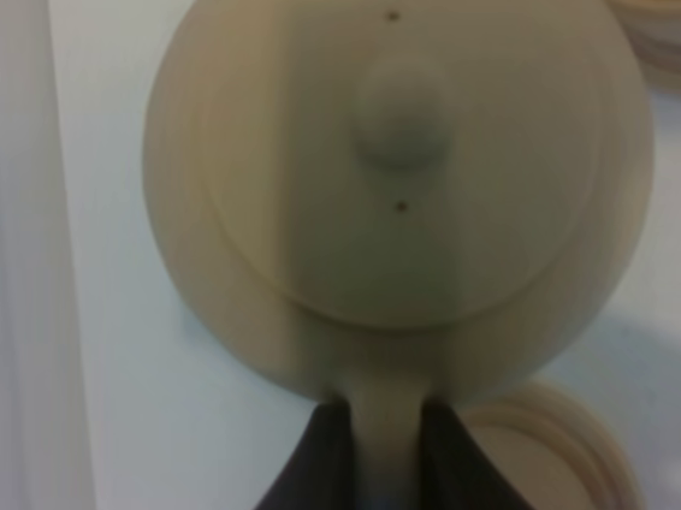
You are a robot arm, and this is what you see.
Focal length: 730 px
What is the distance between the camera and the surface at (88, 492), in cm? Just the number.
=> 33.3
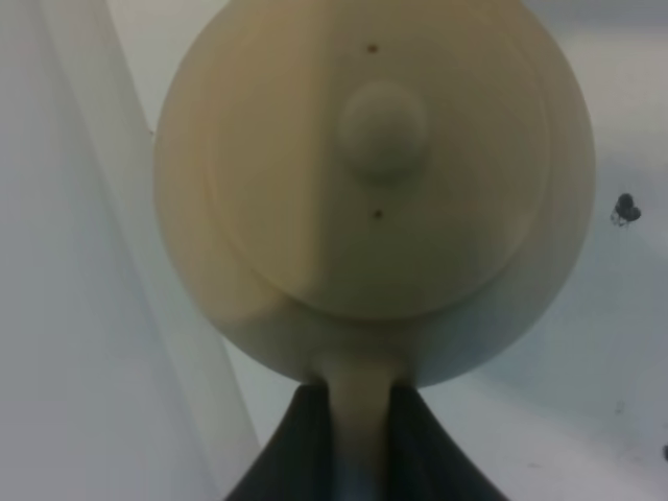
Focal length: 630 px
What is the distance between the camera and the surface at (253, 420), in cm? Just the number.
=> 33.2
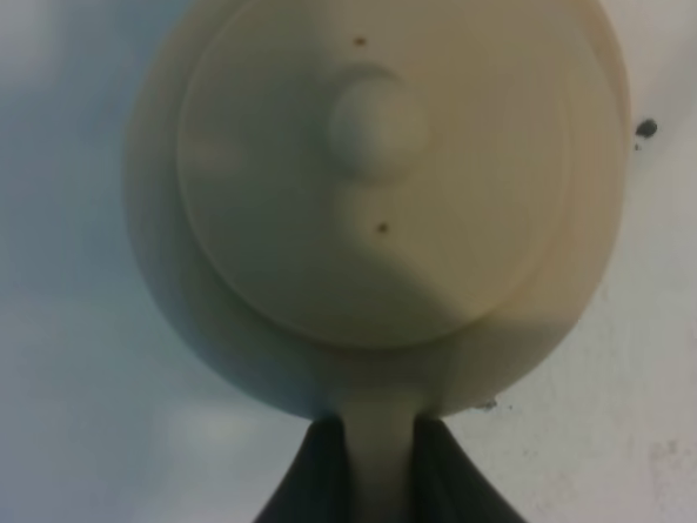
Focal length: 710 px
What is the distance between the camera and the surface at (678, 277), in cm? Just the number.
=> 20.3
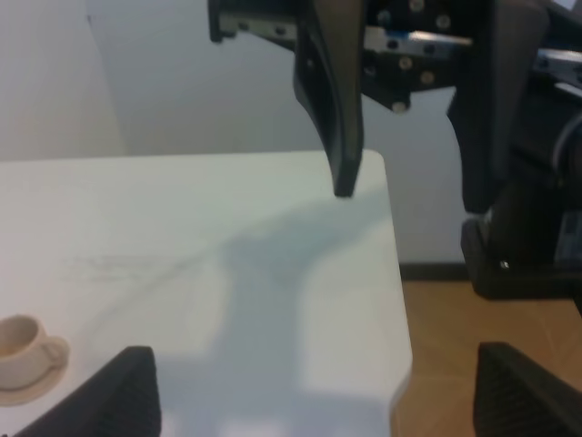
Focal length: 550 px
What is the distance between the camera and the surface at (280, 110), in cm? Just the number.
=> 115.1
